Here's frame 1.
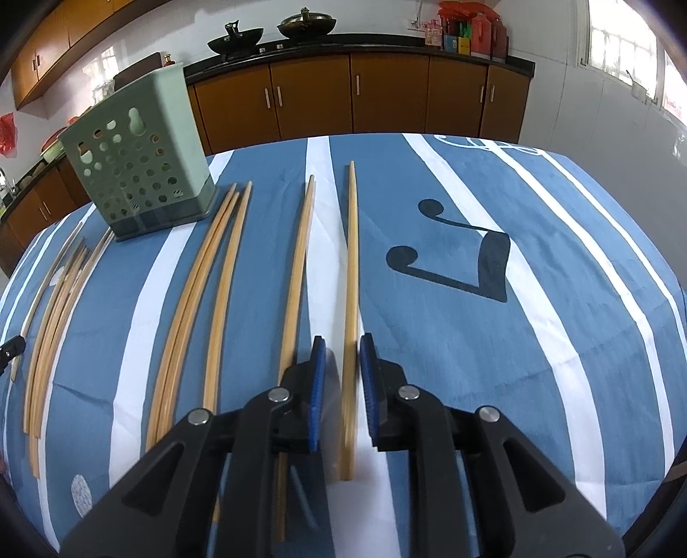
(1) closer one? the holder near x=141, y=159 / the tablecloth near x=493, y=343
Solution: tablecloth
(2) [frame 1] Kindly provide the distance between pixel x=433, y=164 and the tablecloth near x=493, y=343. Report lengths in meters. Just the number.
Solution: 0.21
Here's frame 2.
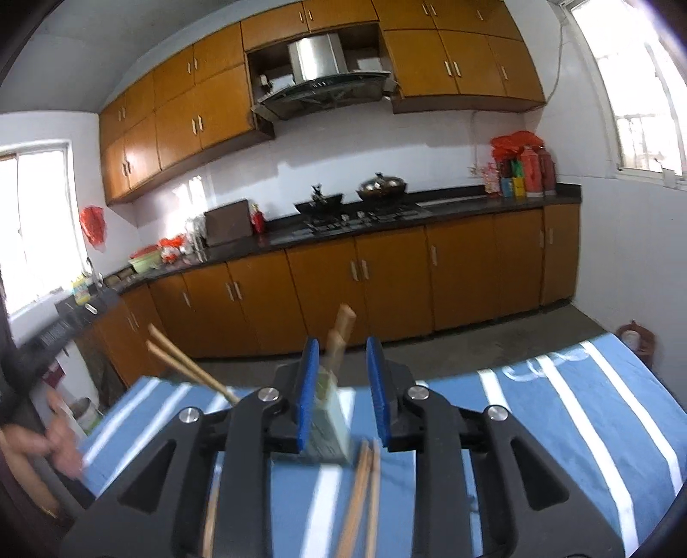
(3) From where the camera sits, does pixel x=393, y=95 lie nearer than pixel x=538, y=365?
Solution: nope
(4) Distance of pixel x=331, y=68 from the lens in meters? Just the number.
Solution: 1.26
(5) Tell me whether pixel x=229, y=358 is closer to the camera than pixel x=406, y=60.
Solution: nope
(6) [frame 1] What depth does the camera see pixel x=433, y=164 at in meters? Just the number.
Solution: 0.26
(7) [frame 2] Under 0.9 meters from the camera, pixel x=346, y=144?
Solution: nope
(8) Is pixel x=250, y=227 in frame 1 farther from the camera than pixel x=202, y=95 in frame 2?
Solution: nope
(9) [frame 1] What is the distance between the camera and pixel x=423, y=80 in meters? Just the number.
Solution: 1.03
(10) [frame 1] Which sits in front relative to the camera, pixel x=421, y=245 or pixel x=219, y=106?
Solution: pixel x=421, y=245
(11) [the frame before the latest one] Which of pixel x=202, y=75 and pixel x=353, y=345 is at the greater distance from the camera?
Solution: pixel x=202, y=75
